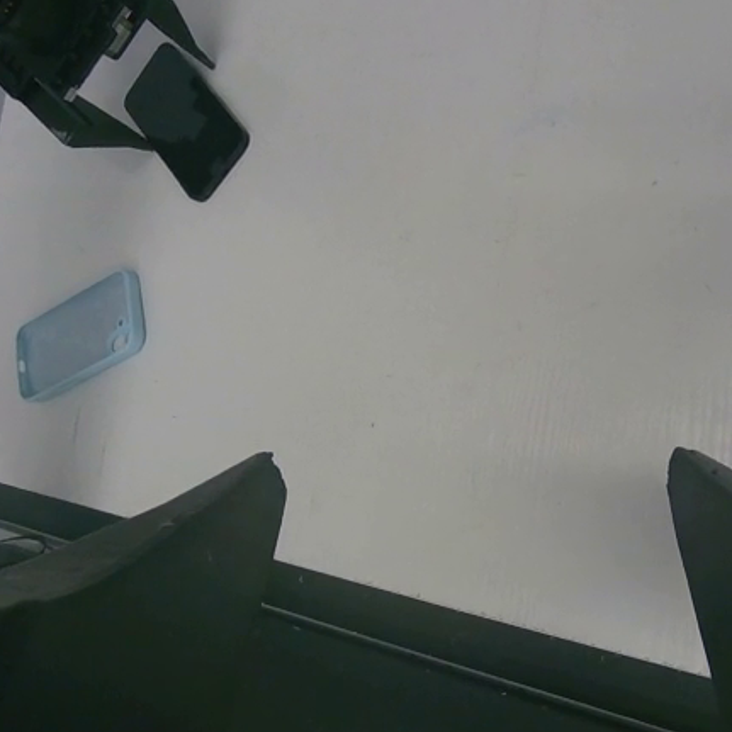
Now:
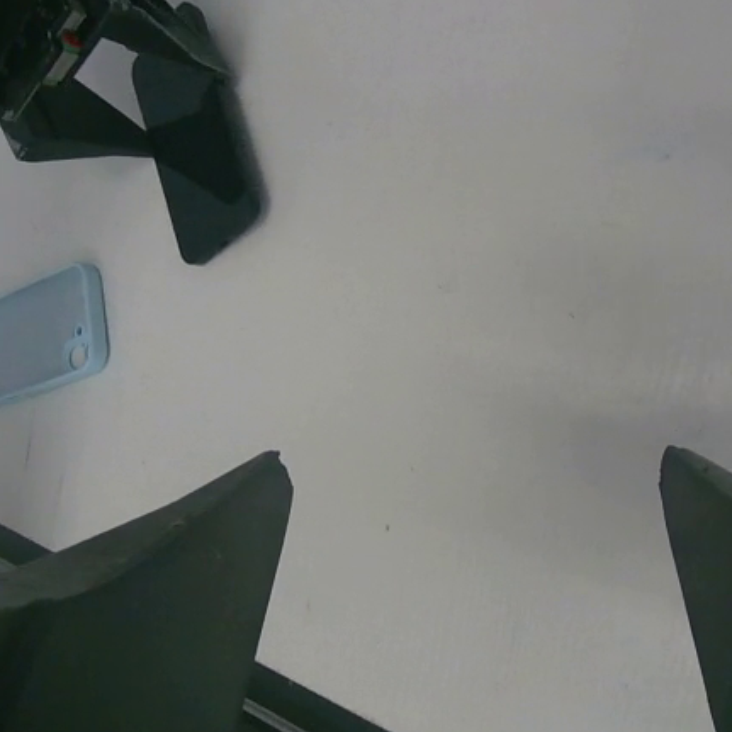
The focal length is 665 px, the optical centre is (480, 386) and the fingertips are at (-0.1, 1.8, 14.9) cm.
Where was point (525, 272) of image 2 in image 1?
[462, 217]
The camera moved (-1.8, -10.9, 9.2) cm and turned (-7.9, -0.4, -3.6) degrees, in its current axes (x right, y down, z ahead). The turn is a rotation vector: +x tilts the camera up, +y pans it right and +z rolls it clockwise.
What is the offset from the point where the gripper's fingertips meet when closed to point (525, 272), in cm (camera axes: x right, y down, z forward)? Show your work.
Match in image 1: (462, 217)
Lens distortion: small
With the camera's turn undone = (462, 217) rotated by (7.9, 0.4, 3.6) degrees = (480, 115)
Parallax in y = 115 − 272 = -157 px
Pixels from centre = 115 − 386 = -271 px
Depth = (focal length × move down − pixels from centre × move ahead) ÷ parallax = (665 × (-10.9) − (-271) × 9.2) ÷ (-157) = (-7248.5 − (-2493.2)) ÷ (-157) = -4755.3 ÷ (-157) = 30.3 cm
Right of the camera = (x − centre x) × depth ÷ focal length = (525 − 480) × 30.3 ÷ 665 = 2.1 cm
Down from the camera = (y − centre y) × depth ÷ focal length = (272 − 386) × 30.3 ÷ 665 = -5.2 cm
Offset = (right, down, depth) − fingertips = (2.1, -5.2, 30.3) − (-0.1, 1.8, 14.9) = (2.2, -7.0, 15.4) cm
Would the fingertips close on that exact spot? no
